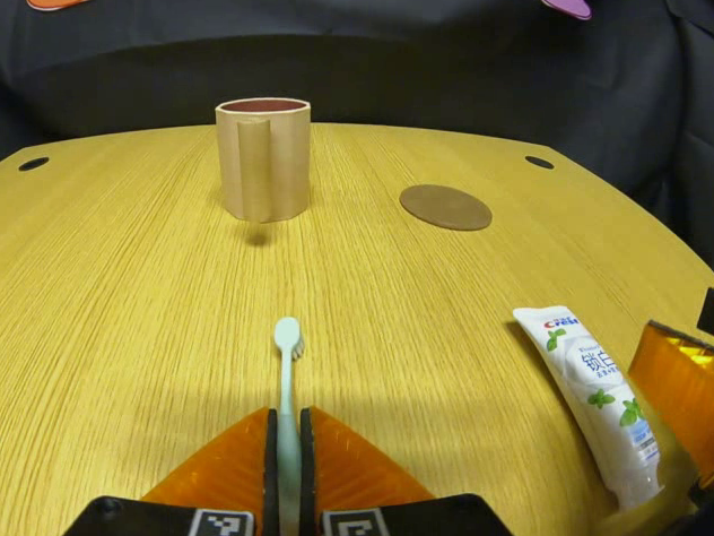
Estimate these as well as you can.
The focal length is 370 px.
- Please estimate how far the wooden desktop at x=49, y=307 lies from the pale green toothbrush at x=287, y=364. (in mm) Tell me briefly.
- approx 160 mm
- Give me the direct distance from the tan cup at x=264, y=160 to the brown round coaster at x=445, y=206. (in mm) Tell me briefly.
- Roughly 182 mm.
- What's the range from the camera to the tan cup at x=264, y=160? (in mm) Tell me briefly.
- Looks like 215 mm.
- Which is further into the scene, the spot at x=494, y=468 or the wooden desktop at x=49, y=307? Tell me briefly.
- The wooden desktop at x=49, y=307 is the farther one.
- what's the gap in depth from the pale green toothbrush at x=287, y=364 to the spot at x=551, y=197
(in mm) Tell me briefly.
- Something like 230 mm.
- camera to the brown round coaster at x=445, y=206 distance pls
(in mm) Tell me briefly.
- The depth is 328 mm.
- Is the spot at x=536, y=129 nearer to the point the photo was taken from than the spot at x=475, y=509?
- no
